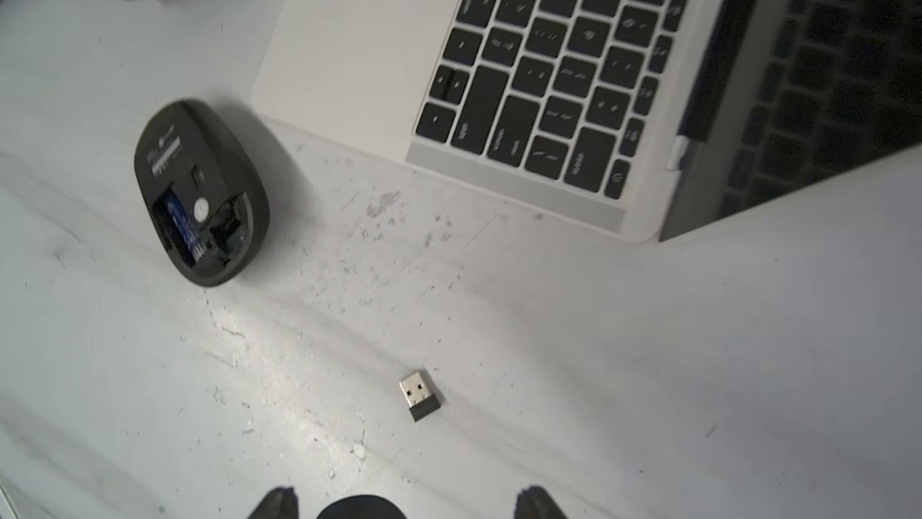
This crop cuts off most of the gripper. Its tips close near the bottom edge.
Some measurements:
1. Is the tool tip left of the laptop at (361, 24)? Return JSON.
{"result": false}
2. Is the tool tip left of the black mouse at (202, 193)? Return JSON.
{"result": false}
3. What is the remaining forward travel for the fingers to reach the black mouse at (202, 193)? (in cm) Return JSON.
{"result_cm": 14.4}
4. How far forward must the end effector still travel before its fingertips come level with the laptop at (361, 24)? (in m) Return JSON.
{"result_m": 0.207}
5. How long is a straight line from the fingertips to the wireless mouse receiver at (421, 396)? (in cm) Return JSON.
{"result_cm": 11.1}
